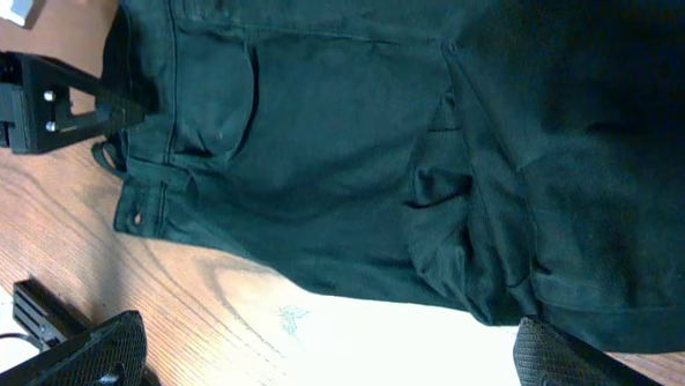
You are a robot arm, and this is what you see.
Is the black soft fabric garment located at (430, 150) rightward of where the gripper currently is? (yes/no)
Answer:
Yes.
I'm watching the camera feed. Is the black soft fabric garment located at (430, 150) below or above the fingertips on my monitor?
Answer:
In the photo, the black soft fabric garment located at (430, 150) is above the fingertips.
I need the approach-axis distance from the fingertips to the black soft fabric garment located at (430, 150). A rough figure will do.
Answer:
15 cm ahead.
